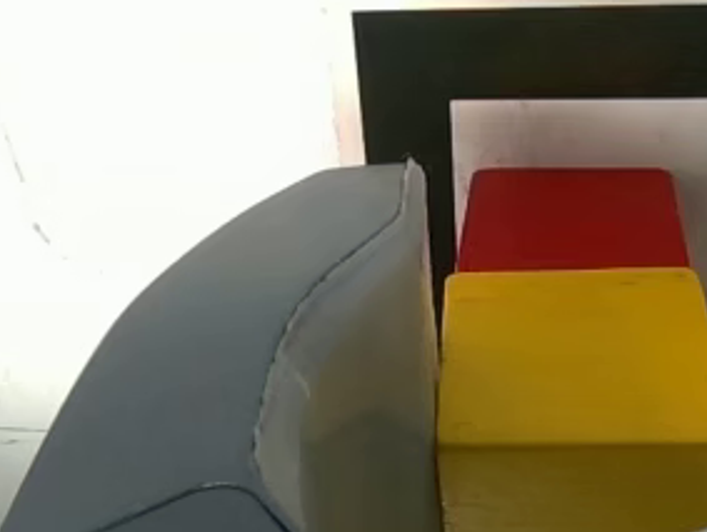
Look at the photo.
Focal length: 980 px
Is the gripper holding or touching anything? The gripper's finger is right beside the yellow block and may be touching it, but the view doesn't show whether it is gripping it.
How much distance separates the camera from the red cube at pixel <565, 213>? Answer in a sentence. The z-distance from the camera to the red cube at pixel <565, 213> is 17.9cm.
I'm trying to figure out if pixel <41, 191> or pixel <648, 176> is closer to the camera. Which? Answer in a sentence. Weighing pixel <41, 191> against pixel <648, 176> for camera distance, the nearer is pixel <648, 176>.
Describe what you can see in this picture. A grey, curved gripper part with a paler inner face fills much of the left and lower part of the view. To its right are a yellow block and a red block, with a black band forming a corner around a pale area behind them. The surface at the upper left is white and very brightly lit.
How far does the camera sit from pixel <395, 116>? Answer in a sentence. Looking through the camera, pixel <395, 116> is about 19.7cm away.
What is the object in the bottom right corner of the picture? It is a yellow block with rounded corners.
